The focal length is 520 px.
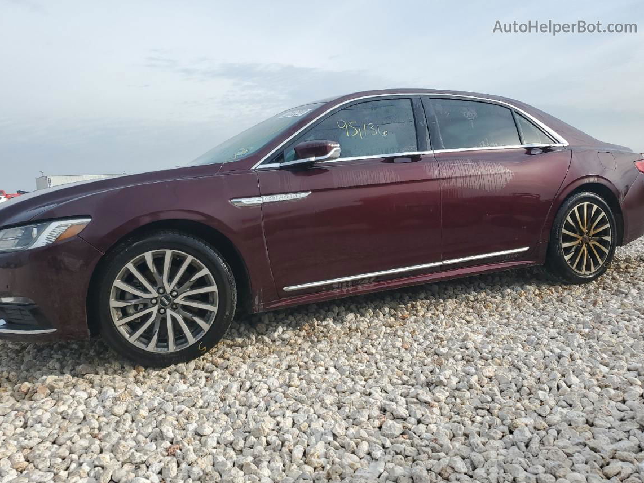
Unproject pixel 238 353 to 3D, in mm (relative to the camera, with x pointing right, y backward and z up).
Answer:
(-552, -3406, -736)

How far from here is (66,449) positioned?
2.37 m

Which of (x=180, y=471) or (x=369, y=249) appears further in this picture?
(x=369, y=249)

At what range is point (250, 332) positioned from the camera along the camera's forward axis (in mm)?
3697

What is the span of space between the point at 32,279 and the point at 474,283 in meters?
3.43

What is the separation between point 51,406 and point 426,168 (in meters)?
2.82

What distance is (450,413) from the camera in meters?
2.57

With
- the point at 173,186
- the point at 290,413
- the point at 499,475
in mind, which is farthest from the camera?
the point at 173,186

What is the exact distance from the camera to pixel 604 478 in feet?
6.48

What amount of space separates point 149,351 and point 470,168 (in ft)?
8.58

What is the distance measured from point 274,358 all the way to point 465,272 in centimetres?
164

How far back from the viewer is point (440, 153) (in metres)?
3.91

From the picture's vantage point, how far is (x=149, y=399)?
9.24ft

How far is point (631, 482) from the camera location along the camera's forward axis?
192 cm

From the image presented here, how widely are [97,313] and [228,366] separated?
0.83 m

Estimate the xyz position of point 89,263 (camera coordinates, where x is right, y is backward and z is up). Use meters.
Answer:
(-1.31, -2.91, -0.12)

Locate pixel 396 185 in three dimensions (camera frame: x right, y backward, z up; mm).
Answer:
(521, -3647, 389)

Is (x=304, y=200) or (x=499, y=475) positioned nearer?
(x=499, y=475)

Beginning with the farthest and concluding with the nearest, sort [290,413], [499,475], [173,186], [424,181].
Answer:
[424,181], [173,186], [290,413], [499,475]

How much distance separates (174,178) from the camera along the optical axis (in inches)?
124

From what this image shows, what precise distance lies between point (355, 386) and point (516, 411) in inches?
33.3

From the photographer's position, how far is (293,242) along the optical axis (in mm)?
3332

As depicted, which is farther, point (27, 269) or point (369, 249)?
point (369, 249)
